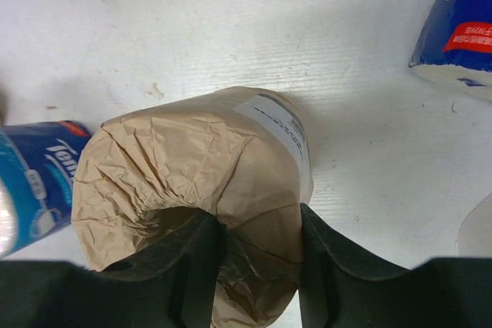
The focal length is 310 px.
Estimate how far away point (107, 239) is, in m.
0.129
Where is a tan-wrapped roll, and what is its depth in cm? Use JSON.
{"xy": [206, 152], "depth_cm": 11.1}
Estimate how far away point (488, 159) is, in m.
0.243
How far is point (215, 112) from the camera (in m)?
0.115
